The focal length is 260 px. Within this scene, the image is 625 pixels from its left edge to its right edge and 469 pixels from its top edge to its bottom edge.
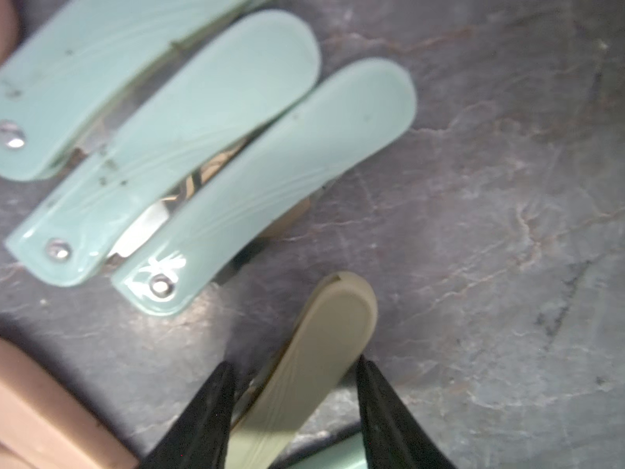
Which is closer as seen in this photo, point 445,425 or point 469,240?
point 469,240

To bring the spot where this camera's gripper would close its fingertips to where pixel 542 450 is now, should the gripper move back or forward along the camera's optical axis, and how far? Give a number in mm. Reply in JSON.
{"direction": "forward", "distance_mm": 28}

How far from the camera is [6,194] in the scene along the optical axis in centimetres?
6.9

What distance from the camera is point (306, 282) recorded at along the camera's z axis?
88 mm

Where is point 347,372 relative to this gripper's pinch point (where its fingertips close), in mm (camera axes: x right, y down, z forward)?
(19, -1, 4)

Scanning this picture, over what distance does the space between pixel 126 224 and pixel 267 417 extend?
7.6cm

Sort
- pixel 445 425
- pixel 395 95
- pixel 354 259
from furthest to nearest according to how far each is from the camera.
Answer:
pixel 445 425 → pixel 354 259 → pixel 395 95

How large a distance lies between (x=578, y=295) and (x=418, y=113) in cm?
8.9

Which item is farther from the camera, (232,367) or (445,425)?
(445,425)

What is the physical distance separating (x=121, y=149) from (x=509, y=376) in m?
0.15

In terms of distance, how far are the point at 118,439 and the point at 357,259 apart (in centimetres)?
10.8

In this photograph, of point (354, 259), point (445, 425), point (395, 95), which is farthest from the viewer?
point (445, 425)

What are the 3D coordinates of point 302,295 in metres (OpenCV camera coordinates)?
(-0.004, 0.019, 0.089)

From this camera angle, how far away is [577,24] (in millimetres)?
80

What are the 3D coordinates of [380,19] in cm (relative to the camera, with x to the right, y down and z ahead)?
(1.8, -5.4, 7.2)

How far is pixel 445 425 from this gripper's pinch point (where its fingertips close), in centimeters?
6.7

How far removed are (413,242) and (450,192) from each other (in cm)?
1.9

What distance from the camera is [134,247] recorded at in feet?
0.24

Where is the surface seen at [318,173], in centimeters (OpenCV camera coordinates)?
(0.1, -1.5, 7.0)

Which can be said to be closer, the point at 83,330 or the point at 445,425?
the point at 83,330

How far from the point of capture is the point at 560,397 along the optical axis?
117 millimetres

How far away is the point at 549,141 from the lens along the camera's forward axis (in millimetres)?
88

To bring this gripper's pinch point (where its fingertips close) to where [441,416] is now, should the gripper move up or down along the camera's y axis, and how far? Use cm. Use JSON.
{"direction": "down", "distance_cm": 1.9}

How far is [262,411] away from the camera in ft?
0.30

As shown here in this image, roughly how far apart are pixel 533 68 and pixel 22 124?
0.14 metres

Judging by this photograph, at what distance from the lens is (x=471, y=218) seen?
0.09 metres

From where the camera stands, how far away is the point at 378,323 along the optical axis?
9.6cm
